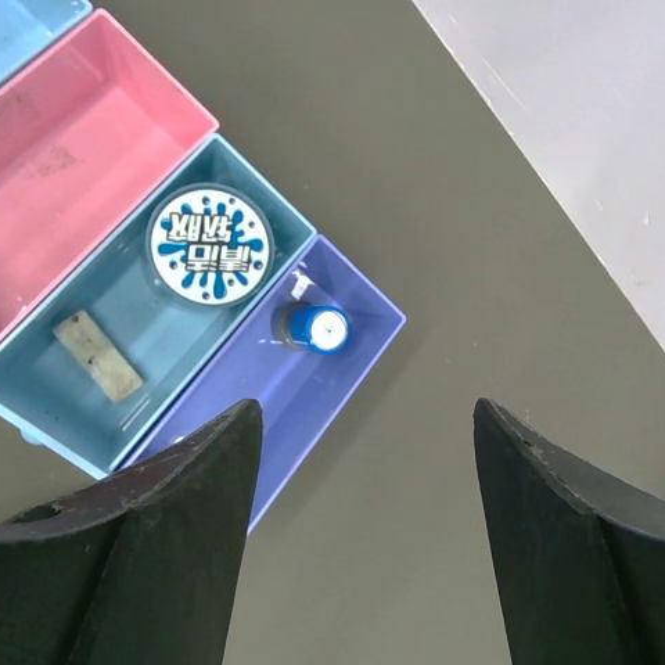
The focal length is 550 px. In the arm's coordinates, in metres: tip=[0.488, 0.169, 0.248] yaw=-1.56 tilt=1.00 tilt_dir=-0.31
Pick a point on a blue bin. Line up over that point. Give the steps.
Blue bin: at (31, 381)
Where the gripper would land: (218, 384)
Offset right in the picture: about -0.103 m
Offset up in the picture: about 0.002 m
Picture right, in the arm's axes = (cos(yaw), sin(yaw)) = (cos(-1.56), sin(-1.56)) = (0.011, -1.000)
Picture up, in the arm's axes = (-sin(yaw), cos(yaw)) = (1.000, 0.011)
Move = offset right * picture right + offset up * picture up = -0.103 * (0.011, -1.000) + 0.002 * (1.000, 0.011) = (0.001, 0.103) m
New position = tip + move = (0.488, 0.169) + (0.001, 0.103) = (0.489, 0.272) m
Distance to move = sqrt(0.001^2 + 0.103^2) = 0.103 m
Lined up before moving (within 0.02 m)? 0.103 >= 0.02, so no
